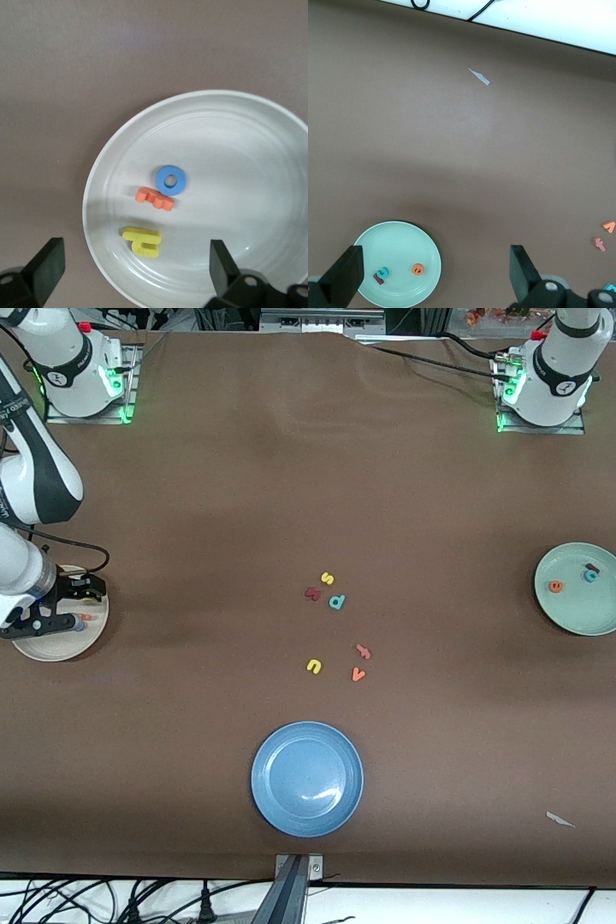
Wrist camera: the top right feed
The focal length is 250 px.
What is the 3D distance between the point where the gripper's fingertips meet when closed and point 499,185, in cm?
39.8

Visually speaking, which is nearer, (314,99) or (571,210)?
(314,99)

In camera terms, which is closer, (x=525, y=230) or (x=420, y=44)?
(x=420, y=44)

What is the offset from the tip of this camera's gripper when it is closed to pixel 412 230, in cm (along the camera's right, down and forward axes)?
(-9.3, 10.5, 37.8)

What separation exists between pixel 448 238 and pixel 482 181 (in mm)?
149

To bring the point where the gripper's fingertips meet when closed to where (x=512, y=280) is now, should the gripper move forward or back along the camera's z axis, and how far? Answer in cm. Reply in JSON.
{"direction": "back", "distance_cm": 1.9}

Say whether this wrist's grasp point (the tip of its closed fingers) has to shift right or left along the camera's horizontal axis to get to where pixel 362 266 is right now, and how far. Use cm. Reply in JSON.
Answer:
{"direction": "left", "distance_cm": 4.5}

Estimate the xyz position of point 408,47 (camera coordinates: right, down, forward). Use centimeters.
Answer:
(-11.3, -22.6, 52.2)

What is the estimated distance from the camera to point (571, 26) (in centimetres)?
53.3

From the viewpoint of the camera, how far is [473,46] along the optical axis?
1.731 ft

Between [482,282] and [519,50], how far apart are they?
51.9 centimetres

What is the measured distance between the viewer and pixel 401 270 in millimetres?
546

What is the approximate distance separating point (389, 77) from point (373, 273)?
432 mm

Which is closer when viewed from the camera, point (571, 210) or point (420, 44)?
point (420, 44)

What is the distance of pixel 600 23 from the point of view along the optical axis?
0.54 meters

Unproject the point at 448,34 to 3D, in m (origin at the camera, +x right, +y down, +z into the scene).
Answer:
(-0.029, -0.252, 0.524)

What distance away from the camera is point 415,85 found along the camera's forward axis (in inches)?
20.79

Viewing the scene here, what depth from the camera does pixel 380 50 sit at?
1.707 ft

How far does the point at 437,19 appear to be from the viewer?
52.1 cm

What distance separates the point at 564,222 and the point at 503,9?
47.9cm

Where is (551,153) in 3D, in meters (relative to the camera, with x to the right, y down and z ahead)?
(0.195, -0.001, 0.549)

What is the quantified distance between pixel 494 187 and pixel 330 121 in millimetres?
384

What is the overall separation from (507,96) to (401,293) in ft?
1.62

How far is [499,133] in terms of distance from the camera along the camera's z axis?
542 mm

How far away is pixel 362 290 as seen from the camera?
1.729 feet
